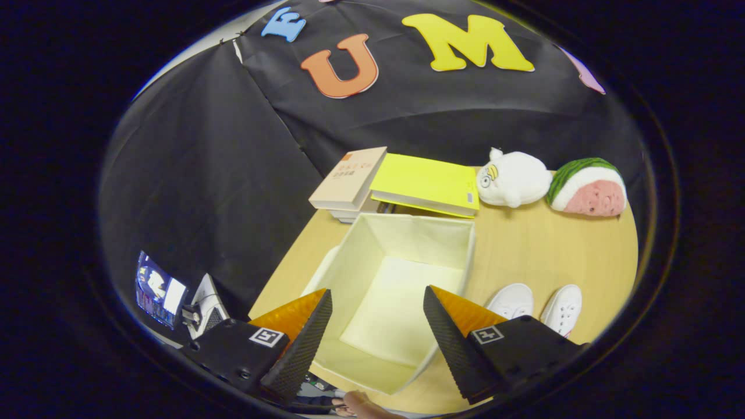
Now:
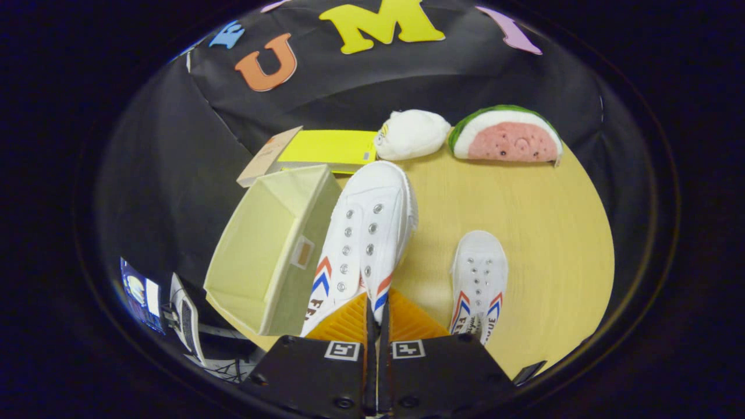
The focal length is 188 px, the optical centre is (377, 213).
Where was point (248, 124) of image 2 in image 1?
[313, 132]
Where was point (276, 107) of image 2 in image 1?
[353, 120]
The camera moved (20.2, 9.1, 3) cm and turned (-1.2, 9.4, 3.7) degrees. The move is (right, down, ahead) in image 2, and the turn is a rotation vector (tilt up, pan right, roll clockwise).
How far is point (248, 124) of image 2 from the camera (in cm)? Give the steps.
Same point in image 1: (313, 132)
Lens distortion: too large to triangulate
Depth ≈ 63.3 cm
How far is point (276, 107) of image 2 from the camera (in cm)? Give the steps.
Same point in image 1: (353, 120)
Lens distortion: too large to triangulate
Depth ≈ 58.0 cm
